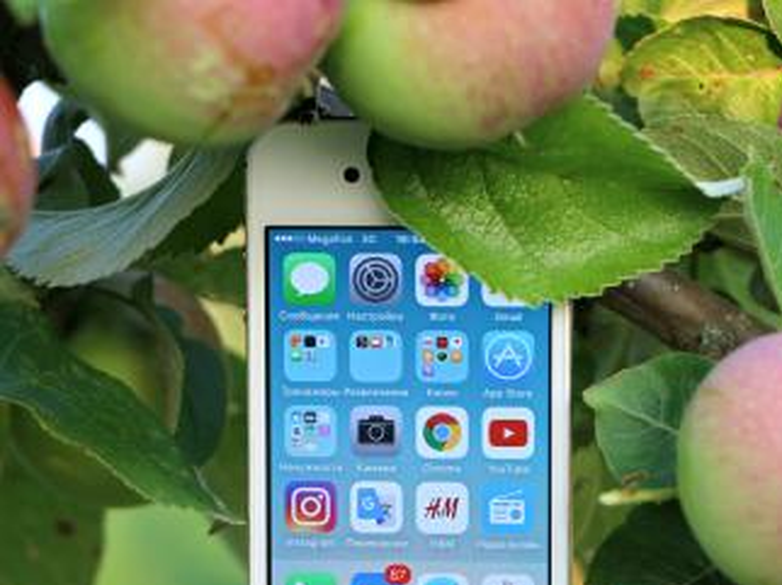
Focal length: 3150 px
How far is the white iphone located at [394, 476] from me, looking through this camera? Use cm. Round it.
63

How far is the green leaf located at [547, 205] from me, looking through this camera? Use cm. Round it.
56

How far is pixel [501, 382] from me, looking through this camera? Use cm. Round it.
62

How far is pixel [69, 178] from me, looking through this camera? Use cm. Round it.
67

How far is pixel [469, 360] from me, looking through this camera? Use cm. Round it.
63

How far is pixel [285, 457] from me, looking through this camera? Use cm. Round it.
63

